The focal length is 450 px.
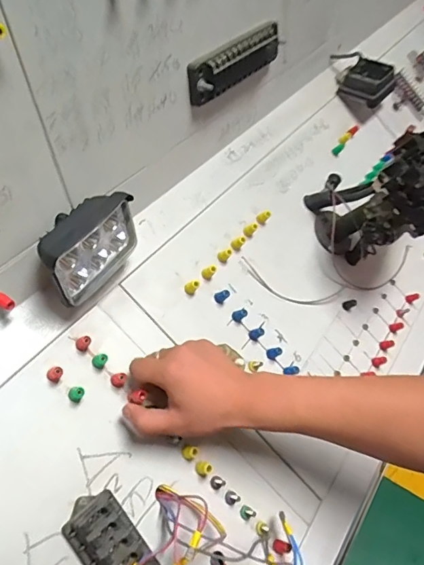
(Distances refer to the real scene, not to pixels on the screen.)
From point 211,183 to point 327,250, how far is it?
21.4 centimetres

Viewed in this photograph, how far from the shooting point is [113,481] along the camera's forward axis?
44.7cm

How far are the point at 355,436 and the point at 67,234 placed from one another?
13.26 inches

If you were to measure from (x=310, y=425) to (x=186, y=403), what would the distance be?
0.122 m

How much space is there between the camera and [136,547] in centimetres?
41.4

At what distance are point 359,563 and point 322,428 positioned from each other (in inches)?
48.34

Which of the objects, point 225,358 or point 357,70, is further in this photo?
point 357,70

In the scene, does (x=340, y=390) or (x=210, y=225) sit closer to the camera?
(x=340, y=390)

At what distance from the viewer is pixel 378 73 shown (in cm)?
82.4

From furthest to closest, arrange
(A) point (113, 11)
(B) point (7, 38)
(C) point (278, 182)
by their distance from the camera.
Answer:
(C) point (278, 182) > (A) point (113, 11) > (B) point (7, 38)

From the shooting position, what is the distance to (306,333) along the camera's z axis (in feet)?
2.040

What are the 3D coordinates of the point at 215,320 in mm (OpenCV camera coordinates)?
(5, 47, 562)

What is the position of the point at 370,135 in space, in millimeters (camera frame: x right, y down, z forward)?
(306, -284, 872)

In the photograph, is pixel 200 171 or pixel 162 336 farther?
pixel 200 171

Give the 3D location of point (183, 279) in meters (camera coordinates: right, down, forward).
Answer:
(-0.035, -0.004, 0.550)

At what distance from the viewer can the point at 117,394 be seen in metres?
0.475

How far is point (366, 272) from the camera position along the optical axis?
723 millimetres

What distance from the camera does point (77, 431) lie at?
0.448 m

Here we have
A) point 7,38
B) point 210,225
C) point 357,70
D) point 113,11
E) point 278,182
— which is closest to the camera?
point 7,38

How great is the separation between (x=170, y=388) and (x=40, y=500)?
15.5cm

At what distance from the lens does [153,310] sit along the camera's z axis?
0.524 metres

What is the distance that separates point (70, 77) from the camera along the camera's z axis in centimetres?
41.6

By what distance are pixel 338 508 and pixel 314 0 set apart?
0.760 m
